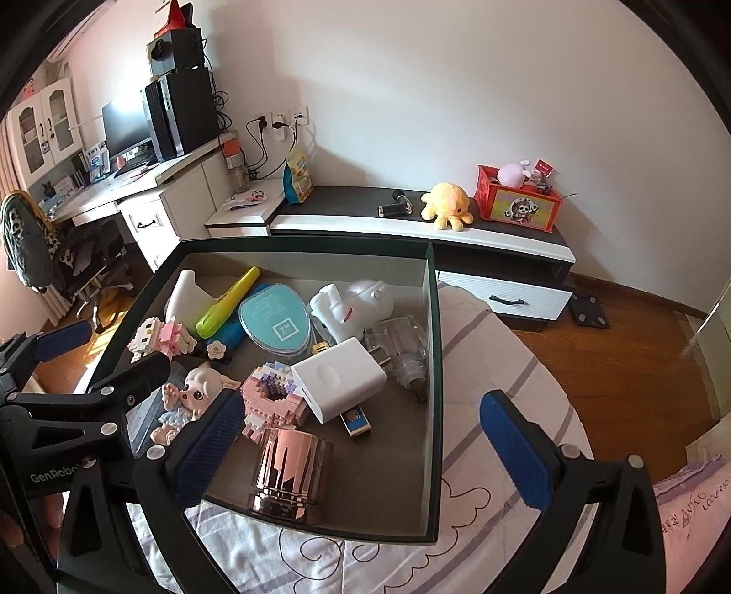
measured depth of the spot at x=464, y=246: 0.874 m
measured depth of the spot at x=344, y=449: 0.175 m
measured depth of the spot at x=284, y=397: 0.188 m
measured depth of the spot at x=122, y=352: 0.188 m
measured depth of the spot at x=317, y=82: 0.823 m
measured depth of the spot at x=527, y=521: 0.126 m
